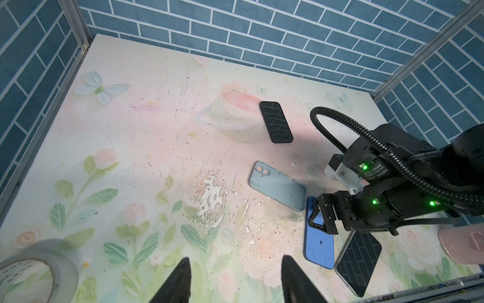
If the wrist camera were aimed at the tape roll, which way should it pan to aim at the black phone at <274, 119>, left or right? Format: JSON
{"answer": "right"}
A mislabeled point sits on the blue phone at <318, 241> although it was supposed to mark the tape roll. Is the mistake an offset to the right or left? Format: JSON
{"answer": "right"}
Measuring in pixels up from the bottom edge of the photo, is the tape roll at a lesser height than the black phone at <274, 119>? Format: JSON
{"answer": "yes"}
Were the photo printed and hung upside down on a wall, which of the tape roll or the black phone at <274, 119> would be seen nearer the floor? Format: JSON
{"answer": "the black phone"}
